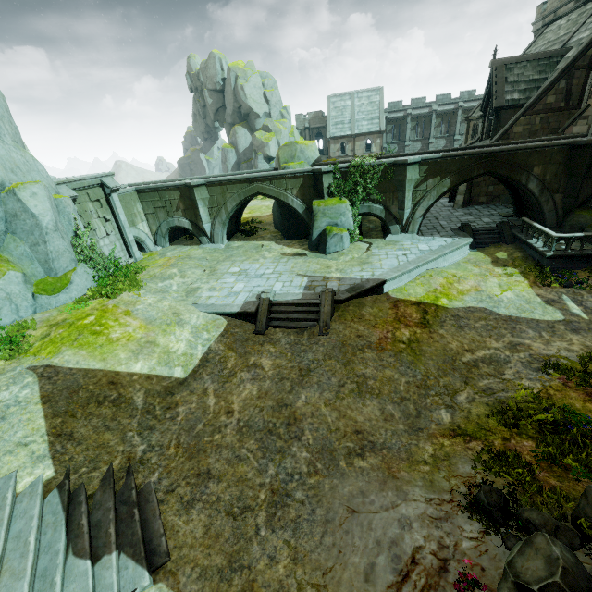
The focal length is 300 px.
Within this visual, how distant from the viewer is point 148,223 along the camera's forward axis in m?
23.8

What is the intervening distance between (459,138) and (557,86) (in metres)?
28.7

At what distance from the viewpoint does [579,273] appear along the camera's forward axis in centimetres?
1519

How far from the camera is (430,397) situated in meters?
10.2

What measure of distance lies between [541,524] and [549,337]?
895 centimetres

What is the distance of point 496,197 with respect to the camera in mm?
25016

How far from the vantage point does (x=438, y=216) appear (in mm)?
23828

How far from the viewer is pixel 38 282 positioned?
45.7 feet

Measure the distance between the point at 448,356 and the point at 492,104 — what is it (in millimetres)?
22248

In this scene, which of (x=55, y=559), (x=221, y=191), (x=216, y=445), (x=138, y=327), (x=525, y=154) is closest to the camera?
(x=55, y=559)

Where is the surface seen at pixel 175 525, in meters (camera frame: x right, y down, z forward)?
(-2.88, 5.49, 7.07)

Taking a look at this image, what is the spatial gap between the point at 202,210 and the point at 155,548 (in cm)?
1990

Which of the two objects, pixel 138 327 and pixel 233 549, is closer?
pixel 233 549

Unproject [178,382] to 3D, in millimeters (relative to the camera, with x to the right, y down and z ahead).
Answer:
(-4413, 3262, 11164)

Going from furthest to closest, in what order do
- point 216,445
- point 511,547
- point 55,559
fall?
point 216,445, point 55,559, point 511,547

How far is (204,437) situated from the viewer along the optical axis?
9.14 m

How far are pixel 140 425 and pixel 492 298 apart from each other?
1602 centimetres

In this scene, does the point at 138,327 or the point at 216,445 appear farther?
the point at 138,327

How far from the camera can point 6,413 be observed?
8820mm

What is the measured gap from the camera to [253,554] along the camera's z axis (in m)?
6.46

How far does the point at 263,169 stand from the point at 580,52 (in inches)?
899

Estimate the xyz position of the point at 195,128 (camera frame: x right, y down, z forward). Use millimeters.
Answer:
(-22060, -36903, 65062)

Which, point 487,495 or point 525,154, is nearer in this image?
point 487,495
